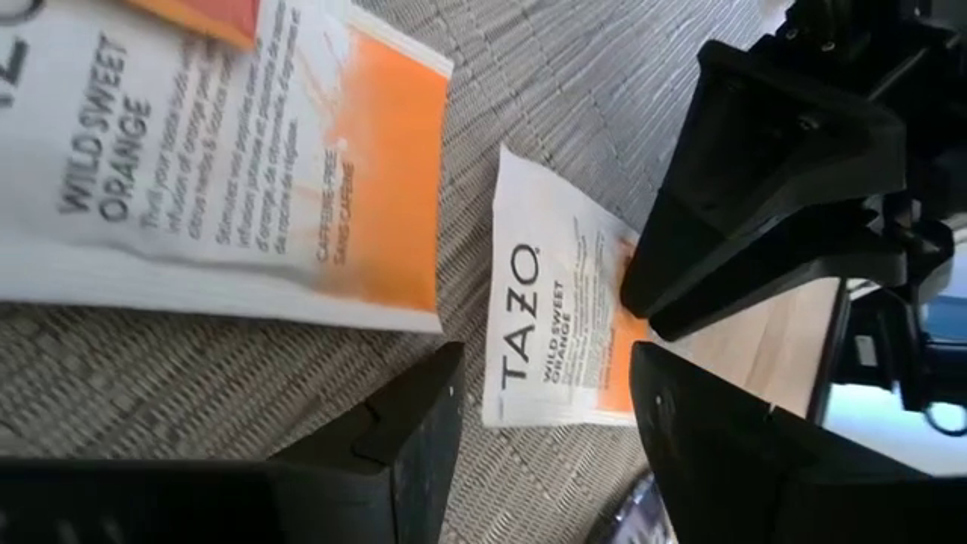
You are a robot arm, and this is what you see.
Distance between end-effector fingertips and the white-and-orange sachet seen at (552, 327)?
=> ~2.7 centimeters.
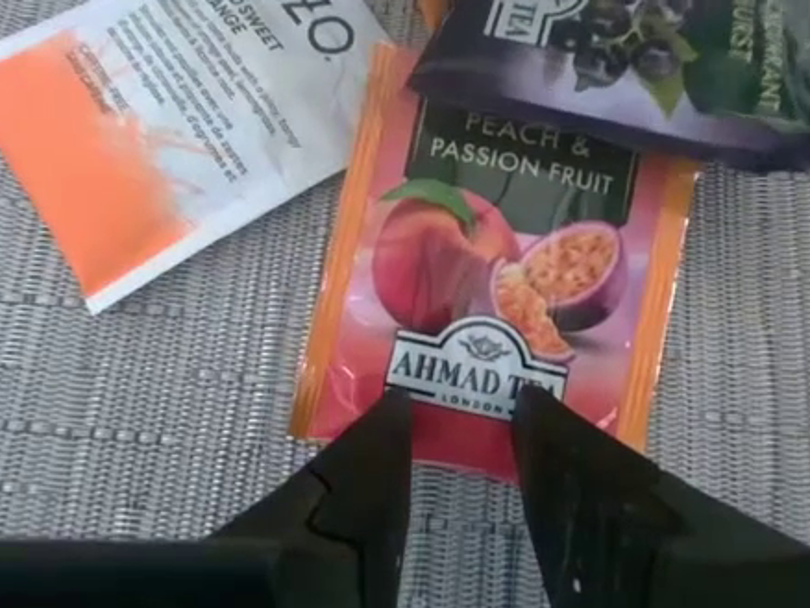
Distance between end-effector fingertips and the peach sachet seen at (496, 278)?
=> ~2.9 centimeters.
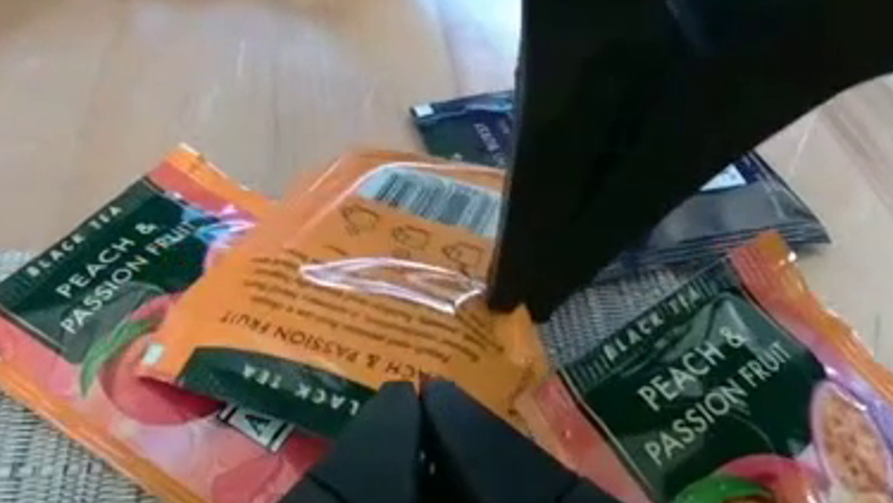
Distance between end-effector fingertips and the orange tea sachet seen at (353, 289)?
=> ~3.7 centimeters.
